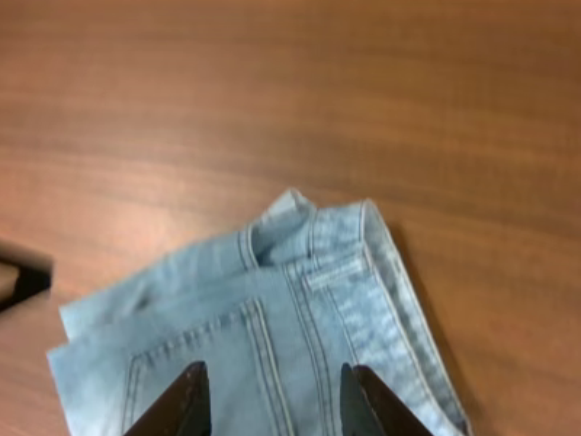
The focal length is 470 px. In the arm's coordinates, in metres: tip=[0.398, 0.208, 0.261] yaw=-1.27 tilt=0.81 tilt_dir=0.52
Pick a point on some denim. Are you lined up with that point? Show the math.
Denim: pixel (279, 301)
Spot straight below the gripper: (370, 387)
Gap right in the image ≈ -0.058 m
Gap up in the image ≈ 0.058 m
Image right, in the arm's axes = (cos(yaw), sin(yaw)) = (cos(-1.27), sin(-1.27)) = (0.296, -0.955)
Image up, in the arm's axes = (-sin(yaw), cos(yaw)) = (0.955, 0.296)
Move = gap right · image right + gap up · image up = -0.058 · (0.296, -0.955) + 0.058 · (0.955, 0.296) = (0.038, 0.073) m
New position = tip + move = (0.398, 0.208) + (0.038, 0.073) = (0.436, 0.281) m
Length of the move = √(0.038² + 0.073²) = 0.082 m
Lined up (within 0.02 m)? 0.082 ≥ 0.02, so no
